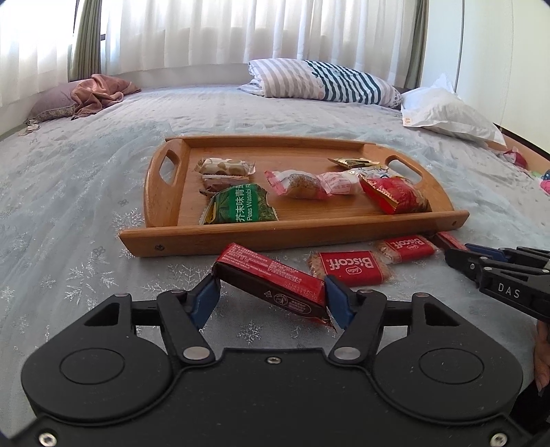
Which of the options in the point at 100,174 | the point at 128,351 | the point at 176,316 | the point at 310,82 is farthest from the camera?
the point at 310,82

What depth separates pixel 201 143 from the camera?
0.39 m

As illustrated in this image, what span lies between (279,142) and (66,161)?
37.2 centimetres

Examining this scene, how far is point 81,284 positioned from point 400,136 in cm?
84.1

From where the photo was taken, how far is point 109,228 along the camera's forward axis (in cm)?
21.1

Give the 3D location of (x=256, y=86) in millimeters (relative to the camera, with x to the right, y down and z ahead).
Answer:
(-93, -662, 1188)

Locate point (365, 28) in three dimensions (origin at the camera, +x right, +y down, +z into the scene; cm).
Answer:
(64.7, -133.6, 137.5)

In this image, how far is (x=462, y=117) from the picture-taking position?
82.3 cm

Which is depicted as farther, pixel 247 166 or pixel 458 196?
pixel 458 196

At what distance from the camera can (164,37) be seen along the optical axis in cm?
122.5

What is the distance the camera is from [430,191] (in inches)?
11.94

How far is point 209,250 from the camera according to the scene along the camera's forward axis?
0.20 m

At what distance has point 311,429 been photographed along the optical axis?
0.118ft

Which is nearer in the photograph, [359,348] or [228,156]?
[359,348]

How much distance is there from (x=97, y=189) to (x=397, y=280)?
325mm

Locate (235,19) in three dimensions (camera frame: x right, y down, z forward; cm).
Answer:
(-24.6, -124.4, 125.9)

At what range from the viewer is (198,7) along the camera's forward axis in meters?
1.16

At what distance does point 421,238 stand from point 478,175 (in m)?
0.47

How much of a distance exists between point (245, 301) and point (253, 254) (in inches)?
1.43

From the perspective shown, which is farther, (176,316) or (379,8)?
(379,8)

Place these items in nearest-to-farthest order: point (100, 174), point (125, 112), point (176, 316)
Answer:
point (176, 316), point (100, 174), point (125, 112)

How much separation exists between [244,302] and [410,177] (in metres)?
0.32

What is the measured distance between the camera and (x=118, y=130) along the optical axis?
0.41 m
